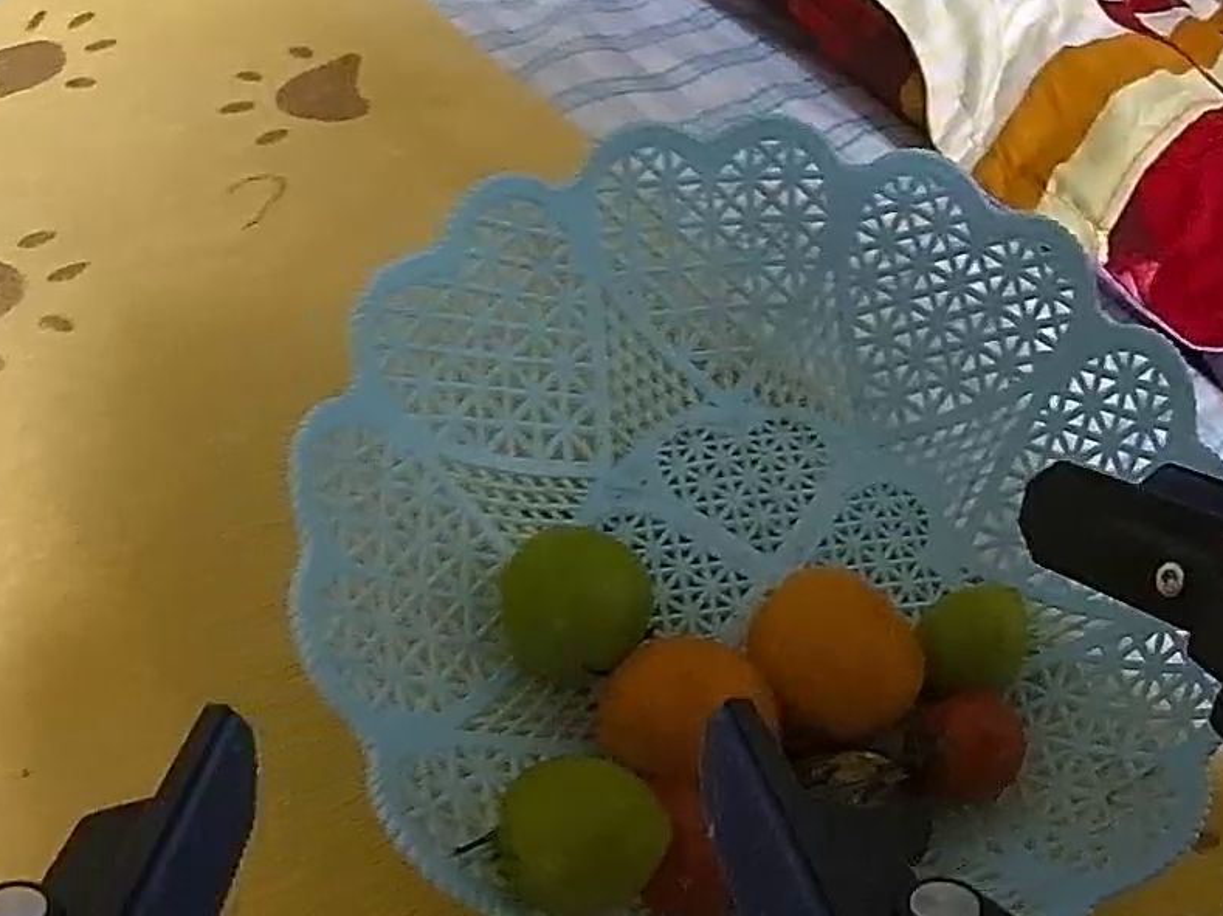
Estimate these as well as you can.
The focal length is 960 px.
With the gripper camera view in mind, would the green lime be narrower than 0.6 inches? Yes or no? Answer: No.
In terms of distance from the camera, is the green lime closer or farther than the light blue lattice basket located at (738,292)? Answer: Closer.
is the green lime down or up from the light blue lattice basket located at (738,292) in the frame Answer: Down.
